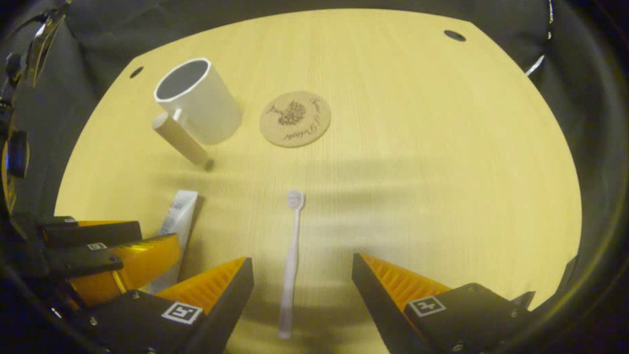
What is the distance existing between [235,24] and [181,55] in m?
0.192

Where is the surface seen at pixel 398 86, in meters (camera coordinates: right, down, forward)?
(0.128, -0.148, 0.283)

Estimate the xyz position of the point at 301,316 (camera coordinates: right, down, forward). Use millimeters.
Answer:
(-10, 163, 182)

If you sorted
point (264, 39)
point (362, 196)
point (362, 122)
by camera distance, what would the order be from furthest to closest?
point (264, 39), point (362, 122), point (362, 196)

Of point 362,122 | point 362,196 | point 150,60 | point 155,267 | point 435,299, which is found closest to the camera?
point 435,299

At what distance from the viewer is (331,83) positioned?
0.303m

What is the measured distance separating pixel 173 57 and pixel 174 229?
1.783 feet

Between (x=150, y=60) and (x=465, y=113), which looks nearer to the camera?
(x=465, y=113)

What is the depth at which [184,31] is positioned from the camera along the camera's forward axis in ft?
1.542

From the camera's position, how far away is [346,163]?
0.247 m

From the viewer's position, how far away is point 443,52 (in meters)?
0.302

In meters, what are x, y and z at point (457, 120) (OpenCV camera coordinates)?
(0.197, -0.082, 0.246)

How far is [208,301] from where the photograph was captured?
0.086m

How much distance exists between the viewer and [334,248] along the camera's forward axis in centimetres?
21.0

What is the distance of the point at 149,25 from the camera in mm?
401

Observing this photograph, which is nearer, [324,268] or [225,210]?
[324,268]

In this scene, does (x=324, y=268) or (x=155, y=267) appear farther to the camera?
(x=324, y=268)

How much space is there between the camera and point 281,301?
0.189 metres

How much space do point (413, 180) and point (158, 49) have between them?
831 millimetres

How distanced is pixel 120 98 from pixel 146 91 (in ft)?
0.433

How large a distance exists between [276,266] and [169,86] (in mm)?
276

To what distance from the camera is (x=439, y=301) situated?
0.074 m

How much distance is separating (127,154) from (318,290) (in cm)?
40.3
